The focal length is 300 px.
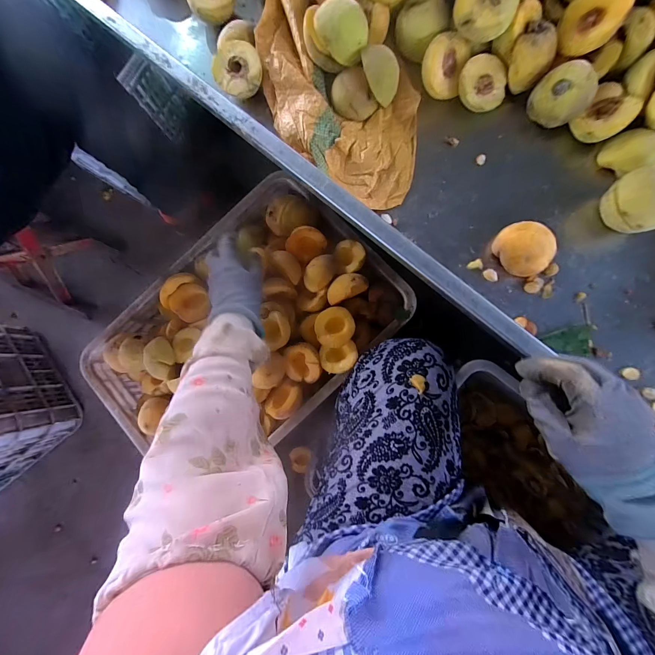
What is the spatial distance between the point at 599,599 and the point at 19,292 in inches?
55.15

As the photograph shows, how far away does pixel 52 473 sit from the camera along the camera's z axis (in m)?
0.836

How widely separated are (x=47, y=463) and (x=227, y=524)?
1.003 meters

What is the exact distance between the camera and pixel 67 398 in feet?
2.761

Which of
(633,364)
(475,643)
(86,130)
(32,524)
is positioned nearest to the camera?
(475,643)

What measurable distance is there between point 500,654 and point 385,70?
538mm

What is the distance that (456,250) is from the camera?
1.227 feet

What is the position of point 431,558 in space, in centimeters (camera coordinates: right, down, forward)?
(8.3, 18.5, 23.7)

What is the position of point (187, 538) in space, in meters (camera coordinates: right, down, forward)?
(-0.086, 0.130, 0.182)

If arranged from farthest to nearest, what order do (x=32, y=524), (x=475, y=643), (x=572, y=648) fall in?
(x=32, y=524) → (x=572, y=648) → (x=475, y=643)

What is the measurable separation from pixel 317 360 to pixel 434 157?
0.336 metres

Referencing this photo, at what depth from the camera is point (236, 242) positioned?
0.562 m

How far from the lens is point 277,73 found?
15.35 inches

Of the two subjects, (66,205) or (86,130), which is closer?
(86,130)

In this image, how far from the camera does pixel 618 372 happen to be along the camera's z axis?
34.0cm

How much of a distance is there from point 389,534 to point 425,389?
16.7cm

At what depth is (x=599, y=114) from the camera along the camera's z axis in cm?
35.6

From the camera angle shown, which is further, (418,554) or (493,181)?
(493,181)

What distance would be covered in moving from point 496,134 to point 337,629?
523mm

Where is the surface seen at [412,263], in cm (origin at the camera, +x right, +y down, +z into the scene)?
(9.3, -7.0, 32.3)

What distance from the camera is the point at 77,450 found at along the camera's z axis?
2.846ft

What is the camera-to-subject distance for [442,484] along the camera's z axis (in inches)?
14.73

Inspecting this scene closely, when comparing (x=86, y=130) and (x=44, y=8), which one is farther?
(x=86, y=130)
